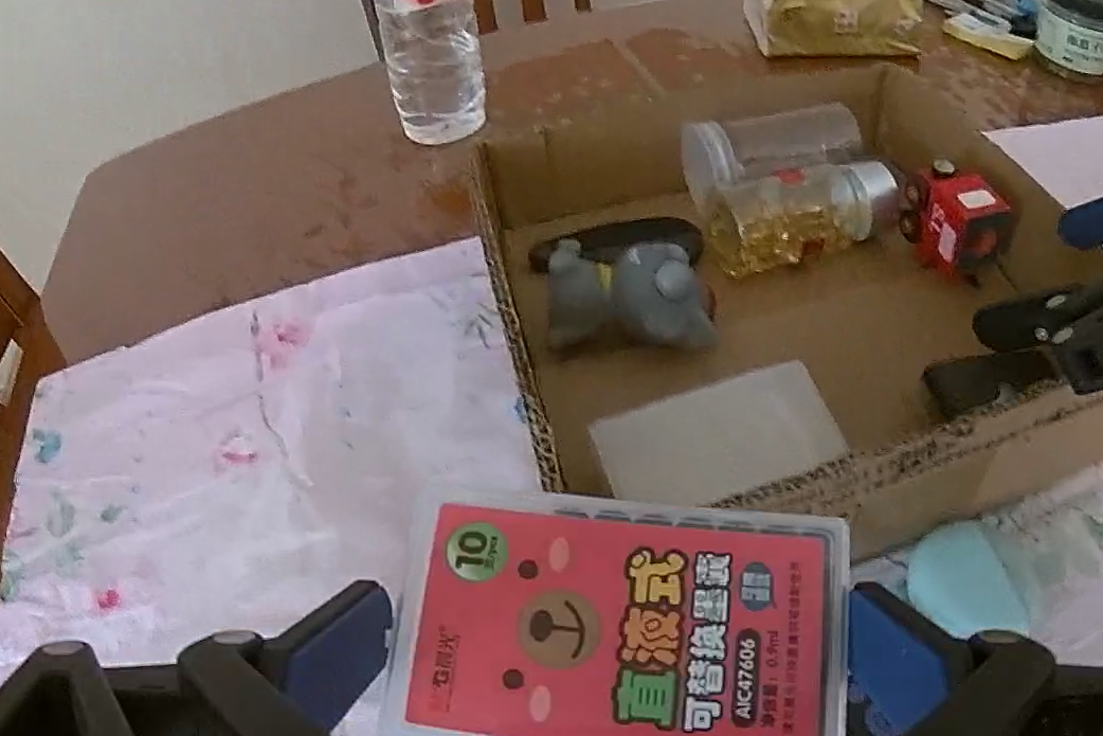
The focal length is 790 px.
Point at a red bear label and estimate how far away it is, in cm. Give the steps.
Pixel: (616, 635)
Edges: (420, 617), (824, 651)
Size in pixels = sqrt((824 - 420)^2 + (651 - 617)^2) = 405 px
True size: about 7.4 cm
Depth = focal length * true size / size in pixels = 790 * 7.4 / 405 = 14.4 cm
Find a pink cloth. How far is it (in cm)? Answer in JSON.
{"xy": [203, 458], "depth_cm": 34.3}
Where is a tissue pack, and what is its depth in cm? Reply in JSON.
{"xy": [828, 2], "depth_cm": 52.3}
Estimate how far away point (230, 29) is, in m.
1.050
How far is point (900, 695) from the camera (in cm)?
11.2
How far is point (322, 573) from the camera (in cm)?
29.8
